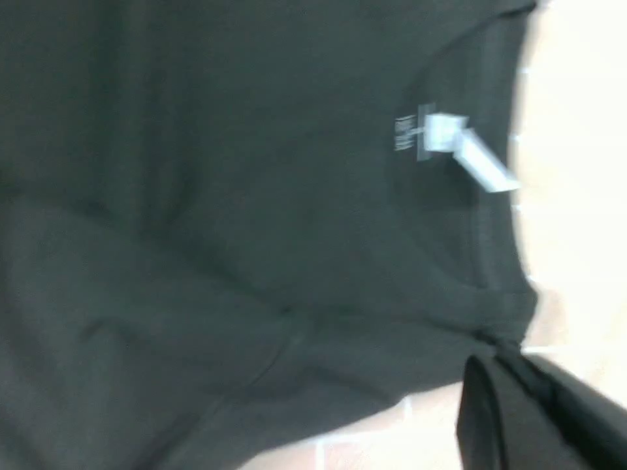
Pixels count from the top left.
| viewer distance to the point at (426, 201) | 0.32 meters |
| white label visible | Yes |
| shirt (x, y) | (153, 228) |
